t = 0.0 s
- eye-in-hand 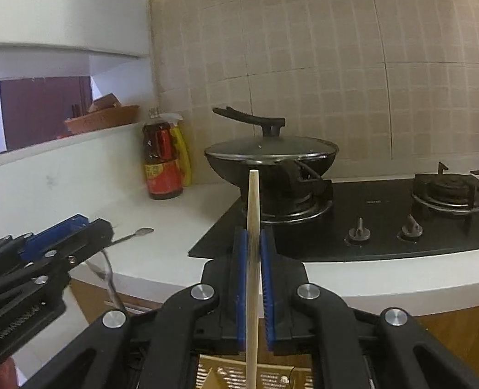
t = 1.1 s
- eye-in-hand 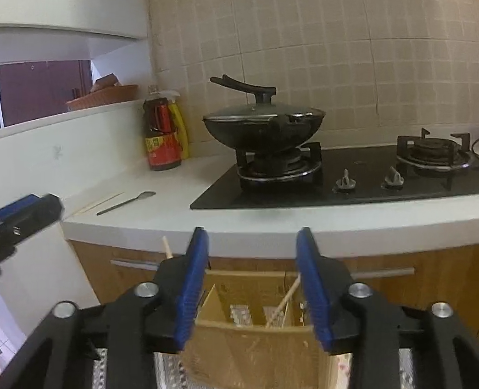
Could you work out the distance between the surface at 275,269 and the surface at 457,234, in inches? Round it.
12 inches
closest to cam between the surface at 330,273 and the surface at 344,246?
the surface at 330,273
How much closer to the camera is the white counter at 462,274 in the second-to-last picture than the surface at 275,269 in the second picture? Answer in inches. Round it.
6 inches
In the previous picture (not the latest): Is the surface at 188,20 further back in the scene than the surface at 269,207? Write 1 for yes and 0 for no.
1
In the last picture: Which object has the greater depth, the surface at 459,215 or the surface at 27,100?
the surface at 27,100
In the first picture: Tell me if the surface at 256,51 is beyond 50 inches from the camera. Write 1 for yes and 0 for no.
0
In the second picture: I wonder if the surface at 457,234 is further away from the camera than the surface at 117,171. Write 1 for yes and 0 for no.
0
